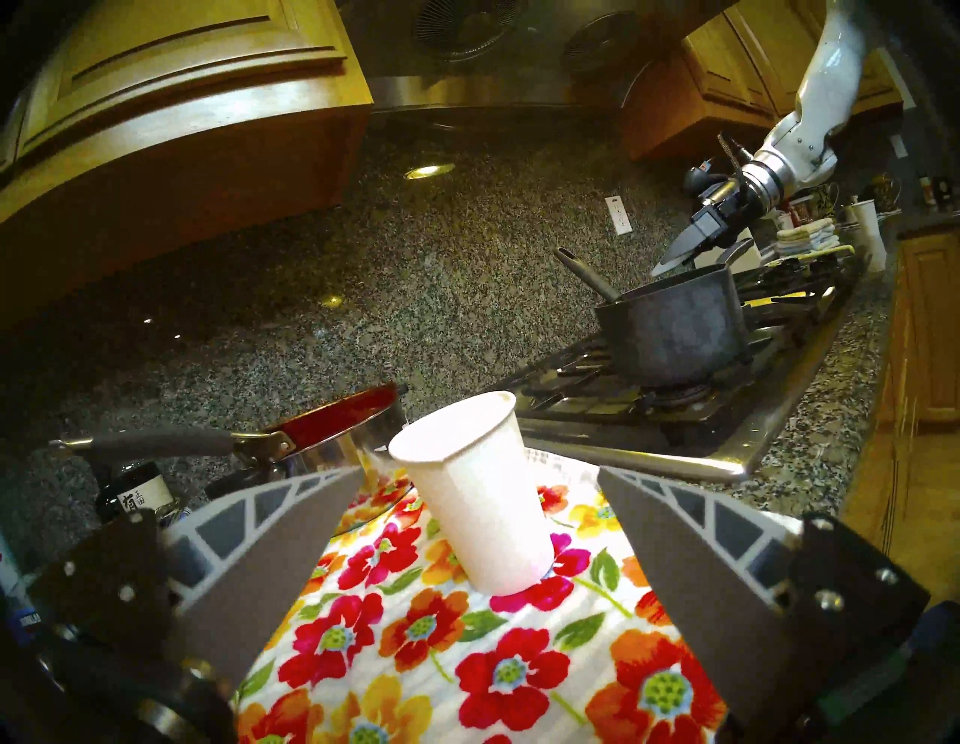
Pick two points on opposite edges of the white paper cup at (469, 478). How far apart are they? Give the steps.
Actual size ≈ 12.7 cm
Edge pixels: (446, 407), (508, 594)
Apparent size = sqrt((508 - 446)^2 + (594 - 407)^2) = 197 px
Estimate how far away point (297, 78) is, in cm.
36.3
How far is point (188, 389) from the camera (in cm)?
52.5
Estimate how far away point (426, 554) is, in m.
0.287
